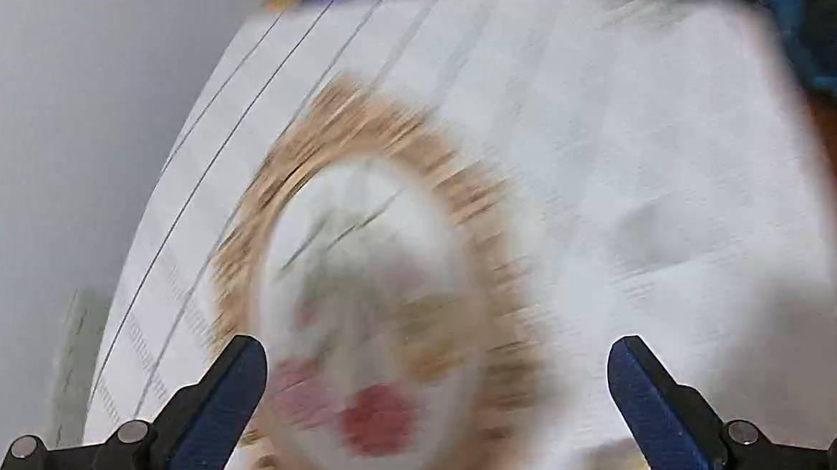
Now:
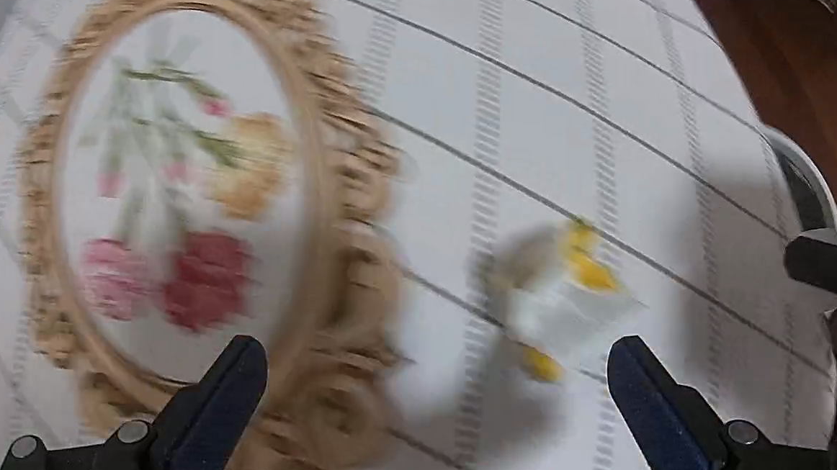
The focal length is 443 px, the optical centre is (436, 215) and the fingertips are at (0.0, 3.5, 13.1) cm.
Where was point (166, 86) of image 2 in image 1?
[357, 239]
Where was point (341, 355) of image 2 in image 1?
out of view
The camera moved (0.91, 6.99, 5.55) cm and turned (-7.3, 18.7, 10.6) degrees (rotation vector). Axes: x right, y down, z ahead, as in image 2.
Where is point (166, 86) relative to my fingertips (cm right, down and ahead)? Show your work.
Match in image 1: (357, 239)
Lens distortion: too large to triangulate
Depth by eye ≈ 19.8 cm
Right of the camera ≈ -14.4 cm
Down from the camera ≈ -6.9 cm
From the fingertips = (right, down, depth) − fingertips = (-14.4, -6.9, 19.8) − (0.0, 3.5, 13.1) = (-14.4, -10.4, 6.7) cm
Would closing now pinch that exact spot? no
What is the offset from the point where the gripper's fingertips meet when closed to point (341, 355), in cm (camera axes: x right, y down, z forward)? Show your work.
Match in image 1: out of view, so can't triangulate
Depth by eye ≈ 16.0 cm
Right of the camera ≈ -3.6 cm
Down from the camera ≈ 5.3 cm
From the fingertips = (right, down, depth) − fingertips = (-3.6, 5.3, 16.0) − (0.0, 3.5, 13.1) = (-3.6, 1.8, 2.9) cm
Would closing now pinch that exact spot? no
